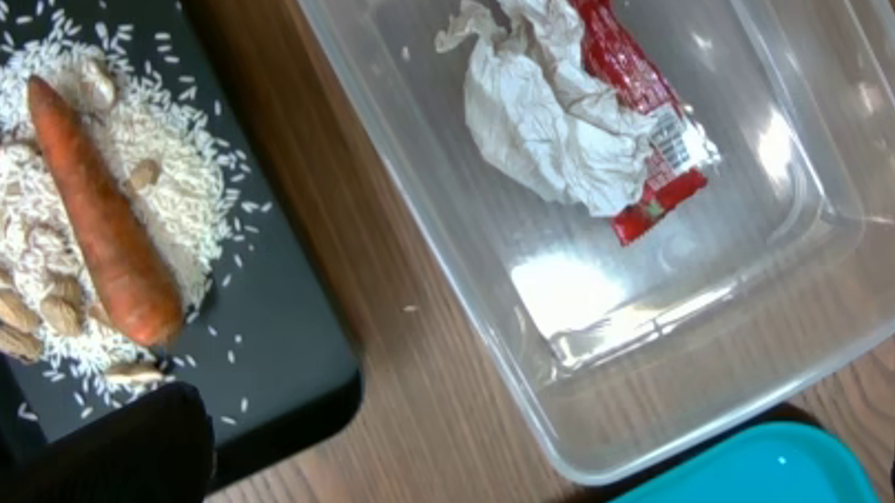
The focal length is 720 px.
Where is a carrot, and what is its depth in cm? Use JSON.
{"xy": [134, 280], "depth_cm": 31.4}
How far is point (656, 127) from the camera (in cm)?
30.4
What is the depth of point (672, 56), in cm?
35.9
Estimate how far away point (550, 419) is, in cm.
26.4
